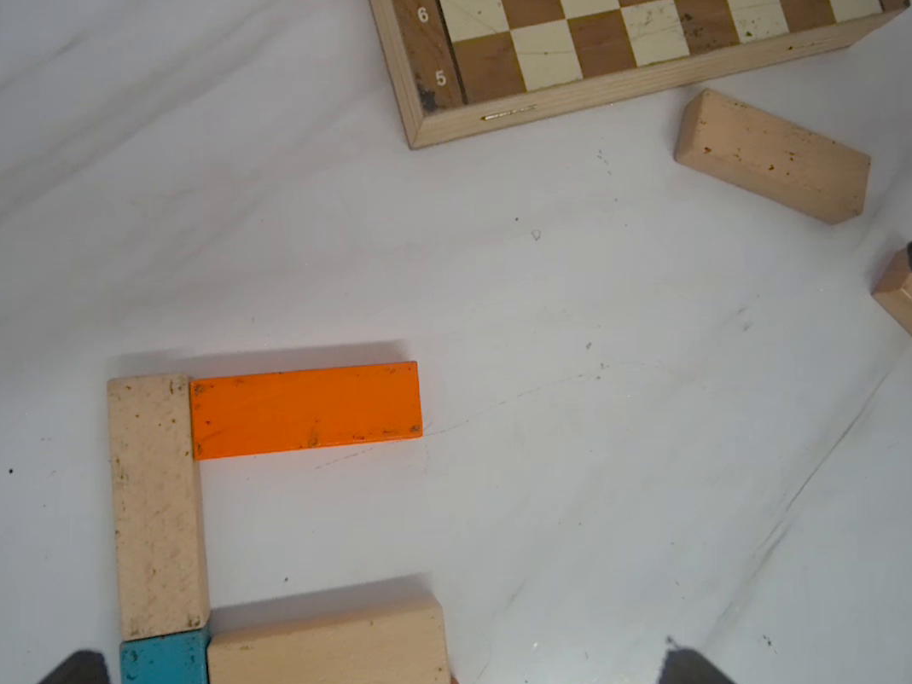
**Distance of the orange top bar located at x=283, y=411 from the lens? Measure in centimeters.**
22.3 cm from the camera.

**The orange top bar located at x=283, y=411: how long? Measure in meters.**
That's around 0.088 m.

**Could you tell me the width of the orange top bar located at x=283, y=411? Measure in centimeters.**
Just about 2.8 cm.

